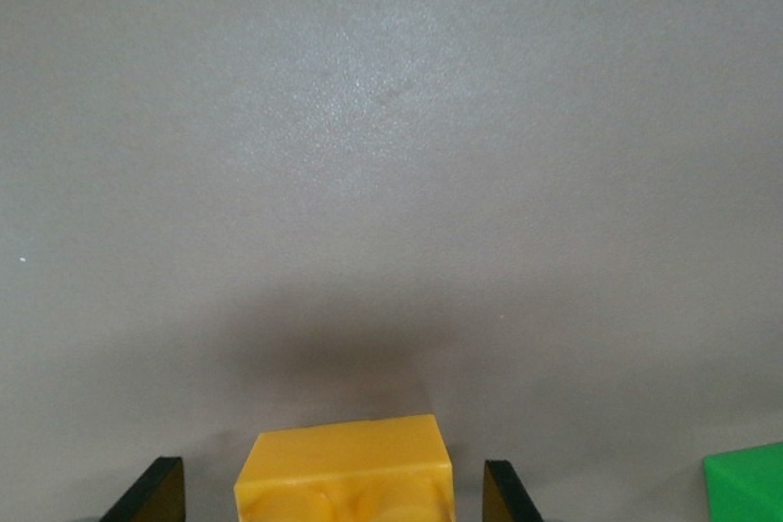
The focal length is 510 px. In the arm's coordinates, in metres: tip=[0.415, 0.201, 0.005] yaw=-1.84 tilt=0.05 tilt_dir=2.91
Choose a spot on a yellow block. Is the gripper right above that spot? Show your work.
Yellow block: at (354, 495)
Going straight down, the gripper lands at: (336, 470)
Error right in the image ≈ 0.006 m
Error up in the image ≈ 0.008 m (measured in the arm's xy plane; from this camera angle, the point appears below the landing spot)
Image right, in the arm's axes = (cos(yaw), sin(yaw)) = (cos(-1.84), sin(-1.84)) = (-0.266, -0.964)
Image up, in the arm's axes = (-sin(yaw), cos(yaw)) = (0.964, -0.266)
Move = error right × image right + error up × image up = 0.006 × (-0.266, -0.964) + 0.008 × (0.964, -0.266) = (0.006, -0.008) m
New position = tip + move = (0.415, 0.201) + (0.006, -0.008) = (0.421, 0.193) m
Distance to move = √(0.006² + (-0.008)²) = 0.010 m
Lined up (within 0.02 m)? 0.010 < 0.02, so yes
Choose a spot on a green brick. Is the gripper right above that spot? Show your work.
Green brick: at (744, 476)
Going straight down, the gripper lands at: (336, 470)
Error right in the image ≈ 0.136 m
Error up in the image ≈ -0.006 m
Image right, in the arm's axes = (cos(yaw), sin(yaw)) = (cos(-1.84), sin(-1.84)) = (-0.266, -0.964)
Image up, in the arm's axes = (-sin(yaw), cos(yaw)) = (0.964, -0.266)
Move = error right × image right + error up × image up = 0.136 × (-0.266, -0.964) + (-0.006) × (0.964, -0.266) = (-0.042, -0.130) m
New position = tip + move = (0.415, 0.201) + (-0.042, -0.130) = (0.373, 0.071) m
Distance to move = √((-0.042)² + (-0.130)²) = 0.137 m
Lined up (within 0.02 m)? 0.137 ≥ 0.02, so no
